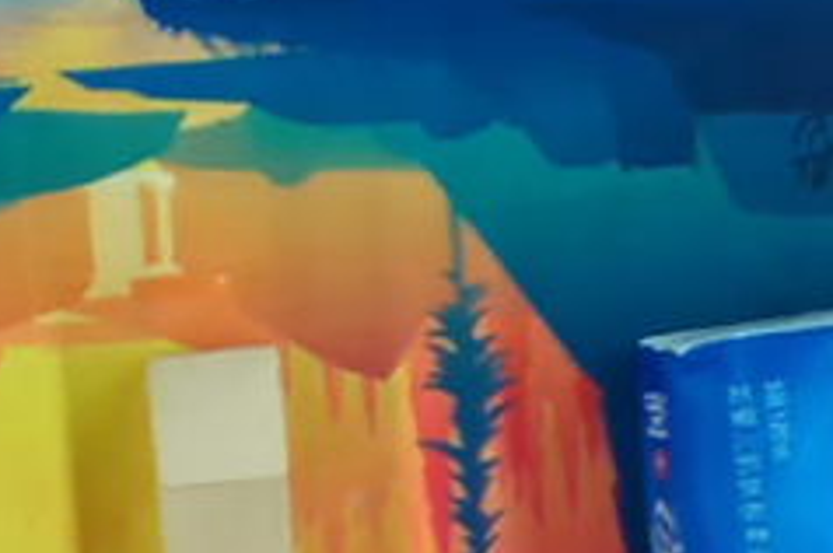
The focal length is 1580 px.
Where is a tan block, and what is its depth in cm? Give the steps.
Location: (229, 519)
Endpoints: (167, 552), (293, 541)
Apparent size = √((293 - 167)² + (552 - 541)²) = 126 px
Real size ≈ 2.9 cm
Distance from the camera = focal length × real size / apparent size = 1580 × 2.9 / 126 = 36.4 cm
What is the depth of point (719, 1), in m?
0.38
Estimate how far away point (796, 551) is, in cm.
34.6
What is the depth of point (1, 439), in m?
0.38
